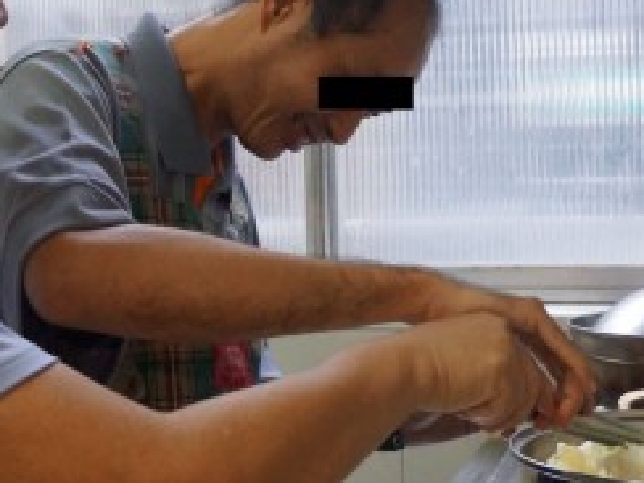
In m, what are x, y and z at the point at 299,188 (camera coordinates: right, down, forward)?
(-0.04, -0.09, 1.86)

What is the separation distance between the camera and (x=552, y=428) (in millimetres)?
897

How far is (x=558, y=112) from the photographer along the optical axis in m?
1.73

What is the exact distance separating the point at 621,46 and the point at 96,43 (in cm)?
90

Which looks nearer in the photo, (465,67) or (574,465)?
(574,465)

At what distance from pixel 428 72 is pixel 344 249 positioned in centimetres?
32

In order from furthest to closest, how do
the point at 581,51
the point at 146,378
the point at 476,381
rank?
the point at 581,51 > the point at 146,378 > the point at 476,381

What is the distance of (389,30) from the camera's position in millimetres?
1098

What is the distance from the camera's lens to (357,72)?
111 cm

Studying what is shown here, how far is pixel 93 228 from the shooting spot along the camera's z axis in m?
0.88

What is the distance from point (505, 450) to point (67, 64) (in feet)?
2.39

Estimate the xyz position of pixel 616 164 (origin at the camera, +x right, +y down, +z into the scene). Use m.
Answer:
(0.45, -0.12, 1.72)

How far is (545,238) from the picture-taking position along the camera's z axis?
5.78ft

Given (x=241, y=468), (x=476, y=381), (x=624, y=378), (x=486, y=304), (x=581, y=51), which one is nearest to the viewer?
(x=241, y=468)

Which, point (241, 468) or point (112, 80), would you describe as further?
point (112, 80)

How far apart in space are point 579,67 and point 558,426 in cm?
94

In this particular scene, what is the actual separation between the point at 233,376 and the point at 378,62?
333 millimetres

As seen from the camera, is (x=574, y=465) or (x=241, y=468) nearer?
(x=241, y=468)

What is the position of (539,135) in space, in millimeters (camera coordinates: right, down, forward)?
(336, -163, 1745)

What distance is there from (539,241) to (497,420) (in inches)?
40.0

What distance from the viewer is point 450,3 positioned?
68.7 inches

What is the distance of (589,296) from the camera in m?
1.75

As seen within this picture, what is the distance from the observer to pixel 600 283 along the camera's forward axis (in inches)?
68.6
